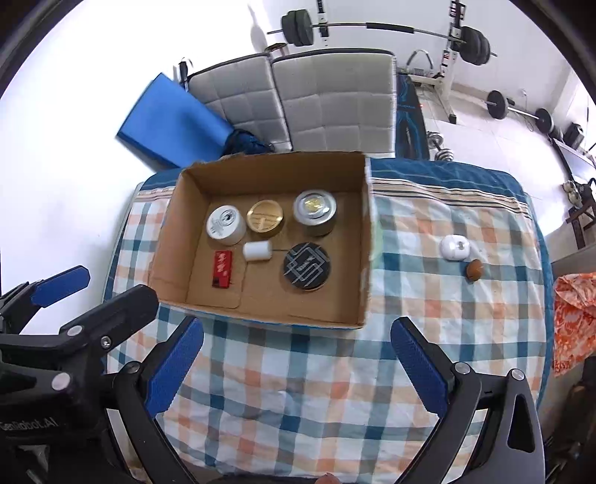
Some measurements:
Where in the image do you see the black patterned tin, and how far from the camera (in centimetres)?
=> (x=306, y=265), 36 cm
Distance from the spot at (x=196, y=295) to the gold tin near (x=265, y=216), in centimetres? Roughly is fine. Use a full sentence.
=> Going straight from the gold tin near (x=265, y=216) to the spot at (x=196, y=295) covers 20 cm.
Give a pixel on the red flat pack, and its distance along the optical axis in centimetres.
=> (x=221, y=269), 41 cm
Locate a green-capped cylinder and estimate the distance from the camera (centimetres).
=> I can't spot any green-capped cylinder.
